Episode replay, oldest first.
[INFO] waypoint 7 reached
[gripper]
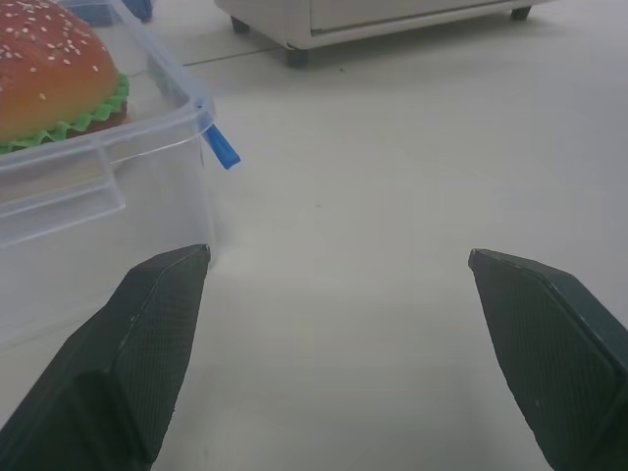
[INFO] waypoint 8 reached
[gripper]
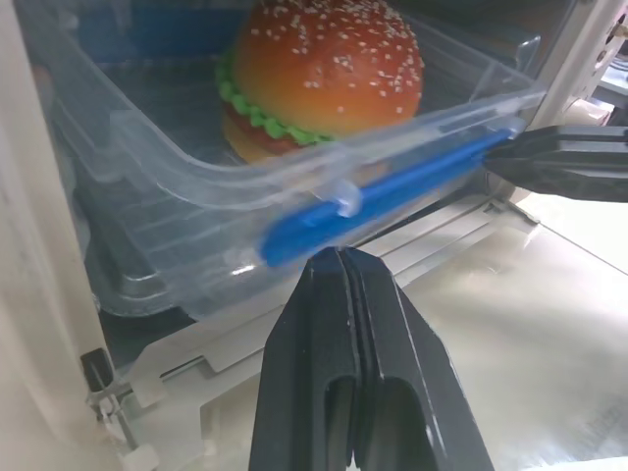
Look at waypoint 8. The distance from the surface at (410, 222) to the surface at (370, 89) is 8.4 cm.
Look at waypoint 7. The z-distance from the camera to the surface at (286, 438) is 9.9 cm.
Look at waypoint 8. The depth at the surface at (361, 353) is 6.3 cm.
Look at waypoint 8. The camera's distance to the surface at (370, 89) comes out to 17.6 cm.
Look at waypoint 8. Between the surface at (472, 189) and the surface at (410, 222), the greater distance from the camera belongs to the surface at (472, 189).
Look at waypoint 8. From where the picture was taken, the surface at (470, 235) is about 24.1 cm away.
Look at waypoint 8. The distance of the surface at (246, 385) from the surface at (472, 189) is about 20.3 cm.
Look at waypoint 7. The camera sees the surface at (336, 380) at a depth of 11.0 cm.
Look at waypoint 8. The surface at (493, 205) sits 26.7 cm from the camera.
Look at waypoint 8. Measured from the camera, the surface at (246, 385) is 14.6 cm away.
